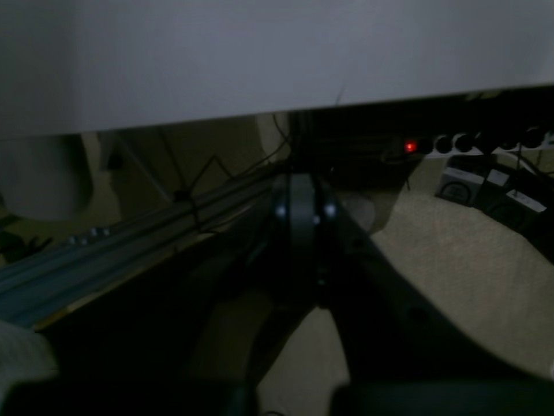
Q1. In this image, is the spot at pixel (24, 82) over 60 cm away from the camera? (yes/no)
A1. no

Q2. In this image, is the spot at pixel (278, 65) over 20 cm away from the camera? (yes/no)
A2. no

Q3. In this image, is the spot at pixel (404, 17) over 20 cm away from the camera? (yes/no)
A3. no

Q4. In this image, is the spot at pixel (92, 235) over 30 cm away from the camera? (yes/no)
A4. yes

